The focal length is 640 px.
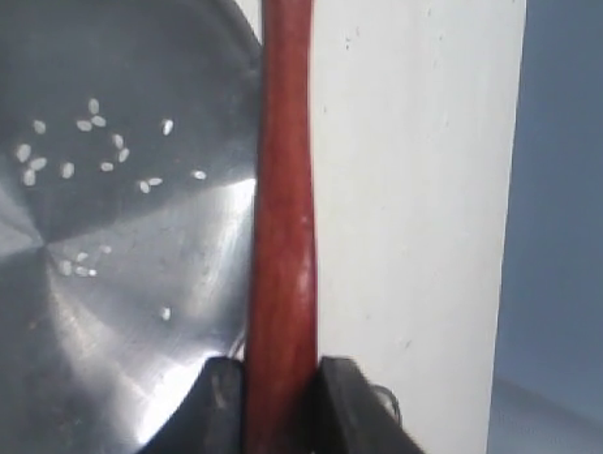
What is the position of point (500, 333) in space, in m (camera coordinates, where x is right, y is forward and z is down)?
(0.226, 0.738, 0.121)

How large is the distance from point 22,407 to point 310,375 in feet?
0.476

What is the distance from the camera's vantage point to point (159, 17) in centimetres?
20.6

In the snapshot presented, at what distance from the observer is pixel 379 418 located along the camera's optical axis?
93 mm

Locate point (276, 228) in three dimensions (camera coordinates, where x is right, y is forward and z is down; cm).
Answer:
(-0.4, 10.6, 0.0)

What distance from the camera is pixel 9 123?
7.18 inches

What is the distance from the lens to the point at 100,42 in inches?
7.75

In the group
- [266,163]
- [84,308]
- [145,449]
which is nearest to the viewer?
[145,449]

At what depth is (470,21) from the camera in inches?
16.26

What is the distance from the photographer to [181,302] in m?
0.257

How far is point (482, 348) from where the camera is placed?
0.645 meters

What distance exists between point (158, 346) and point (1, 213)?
0.088m

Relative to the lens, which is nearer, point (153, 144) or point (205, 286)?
point (153, 144)

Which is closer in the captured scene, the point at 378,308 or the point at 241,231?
the point at 241,231

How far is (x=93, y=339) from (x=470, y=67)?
0.313 metres

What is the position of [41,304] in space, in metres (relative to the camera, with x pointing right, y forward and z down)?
(-0.085, 0.208, 0.025)

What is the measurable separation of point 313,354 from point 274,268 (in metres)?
0.016

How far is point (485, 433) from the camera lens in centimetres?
75.1

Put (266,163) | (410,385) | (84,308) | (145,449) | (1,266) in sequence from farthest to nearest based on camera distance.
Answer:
(410,385)
(84,308)
(1,266)
(266,163)
(145,449)

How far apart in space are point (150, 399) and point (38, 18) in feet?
0.480

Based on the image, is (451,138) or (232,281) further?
(451,138)

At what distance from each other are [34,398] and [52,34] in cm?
11.8

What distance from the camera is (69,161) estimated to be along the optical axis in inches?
7.92
